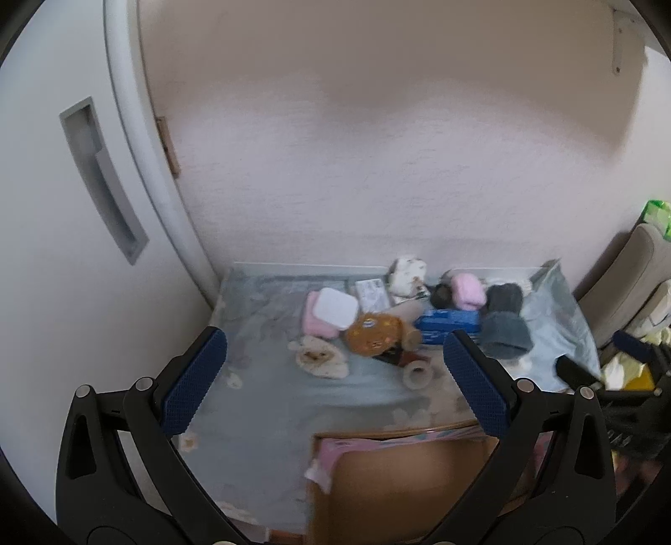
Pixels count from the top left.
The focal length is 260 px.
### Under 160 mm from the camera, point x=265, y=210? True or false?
false

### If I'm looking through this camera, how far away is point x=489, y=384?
65 mm

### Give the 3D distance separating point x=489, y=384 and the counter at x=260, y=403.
352 mm

